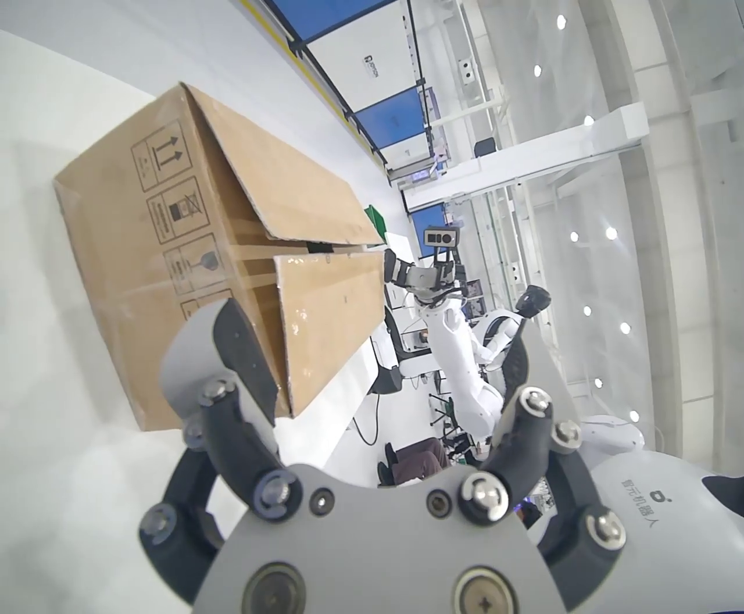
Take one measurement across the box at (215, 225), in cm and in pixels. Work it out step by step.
Real size ~ 23.7 cm
Edge pixels: (162, 96), (294, 416)
Size in the image = sqrt((294 - 162)**2 + (416 - 96)**2) = 346 px
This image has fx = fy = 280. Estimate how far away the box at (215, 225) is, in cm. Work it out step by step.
Distance = focal length * real size / size in the image = 280 * 23.7 / 346 = 19.2 cm
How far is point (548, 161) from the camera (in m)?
4.35
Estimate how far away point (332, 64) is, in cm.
274.3
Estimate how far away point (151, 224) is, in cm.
19.5
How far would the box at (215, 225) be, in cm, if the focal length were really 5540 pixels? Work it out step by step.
Distance = focal length * real size / size in the image = 5540 * 23.7 / 346 = 379.5 cm
